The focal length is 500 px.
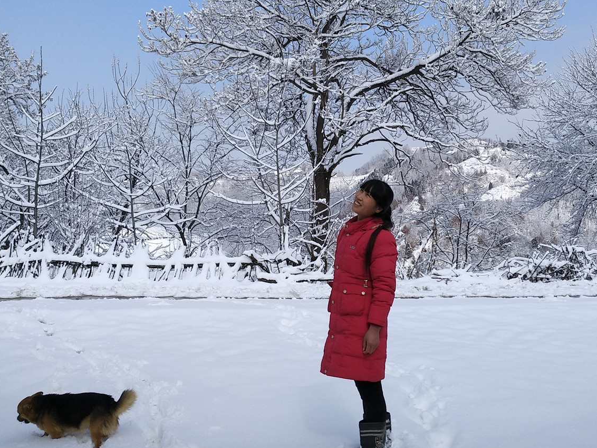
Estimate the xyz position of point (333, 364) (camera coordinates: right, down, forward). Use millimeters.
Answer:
(214, 848, 3066)

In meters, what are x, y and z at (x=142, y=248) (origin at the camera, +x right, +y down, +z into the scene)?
(-3.26, 0.50, 10.89)

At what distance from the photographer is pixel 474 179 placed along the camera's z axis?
2051 cm

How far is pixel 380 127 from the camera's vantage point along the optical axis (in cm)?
1471

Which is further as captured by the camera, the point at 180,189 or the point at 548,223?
the point at 548,223

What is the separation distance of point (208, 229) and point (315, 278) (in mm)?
11479

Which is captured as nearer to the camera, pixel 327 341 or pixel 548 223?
pixel 327 341

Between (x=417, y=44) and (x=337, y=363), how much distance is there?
547 inches

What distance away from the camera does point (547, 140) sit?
19.6 meters

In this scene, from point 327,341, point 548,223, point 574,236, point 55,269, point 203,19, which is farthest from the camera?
point 548,223

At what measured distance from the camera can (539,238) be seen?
24.2m

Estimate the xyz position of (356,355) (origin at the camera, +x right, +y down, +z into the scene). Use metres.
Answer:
(0.35, 0.78, 3.00)

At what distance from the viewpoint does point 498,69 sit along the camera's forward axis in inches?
540

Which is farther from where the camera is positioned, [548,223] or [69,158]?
[548,223]

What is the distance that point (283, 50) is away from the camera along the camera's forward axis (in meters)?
14.8

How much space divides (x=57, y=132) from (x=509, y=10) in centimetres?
1367

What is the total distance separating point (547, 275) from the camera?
39.5 feet

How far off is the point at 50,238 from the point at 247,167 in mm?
7149

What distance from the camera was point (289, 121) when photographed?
16193mm

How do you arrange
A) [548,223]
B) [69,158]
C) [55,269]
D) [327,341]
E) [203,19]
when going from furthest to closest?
1. [548,223]
2. [69,158]
3. [203,19]
4. [55,269]
5. [327,341]

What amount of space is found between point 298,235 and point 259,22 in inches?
288

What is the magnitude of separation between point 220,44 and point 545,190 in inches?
562

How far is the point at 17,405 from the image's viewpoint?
3.97 m
